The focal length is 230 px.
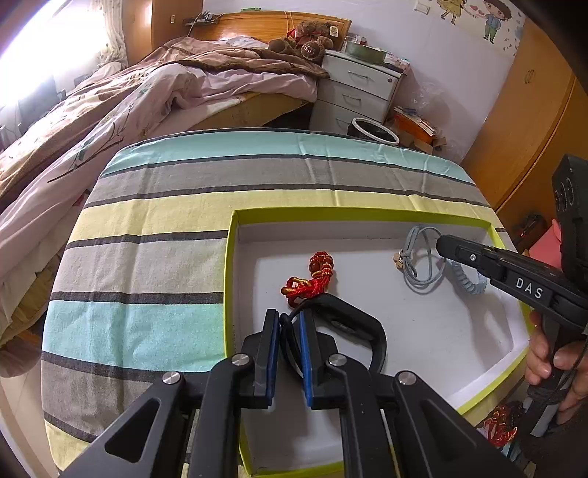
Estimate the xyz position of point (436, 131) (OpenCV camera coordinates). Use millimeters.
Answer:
(938, -815, 1077)

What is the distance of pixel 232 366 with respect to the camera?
75mm

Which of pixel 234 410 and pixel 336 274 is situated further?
pixel 336 274

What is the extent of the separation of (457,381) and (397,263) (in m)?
0.112

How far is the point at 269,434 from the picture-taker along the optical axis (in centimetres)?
9.6

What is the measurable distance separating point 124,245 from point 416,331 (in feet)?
0.764

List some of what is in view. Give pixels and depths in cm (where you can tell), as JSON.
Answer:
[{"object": "shallow box", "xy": [230, 279], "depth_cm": 11.8}, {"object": "striped counter", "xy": [154, 228], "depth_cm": 15.7}, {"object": "red knotted cord charm", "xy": [315, 280]}]

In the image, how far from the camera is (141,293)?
0.127 meters

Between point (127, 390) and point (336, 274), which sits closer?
point (127, 390)

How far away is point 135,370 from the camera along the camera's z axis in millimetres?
99

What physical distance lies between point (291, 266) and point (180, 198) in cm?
11.7

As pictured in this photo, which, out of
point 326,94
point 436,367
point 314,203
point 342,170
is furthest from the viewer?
point 326,94

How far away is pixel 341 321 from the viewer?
125mm

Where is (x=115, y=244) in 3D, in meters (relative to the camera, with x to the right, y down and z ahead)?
(-0.143, -0.010, 0.142)

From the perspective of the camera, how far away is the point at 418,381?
6.0 cm

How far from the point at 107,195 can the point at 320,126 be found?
1223 millimetres

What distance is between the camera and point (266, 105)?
2.505 ft

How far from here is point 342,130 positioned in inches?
42.86
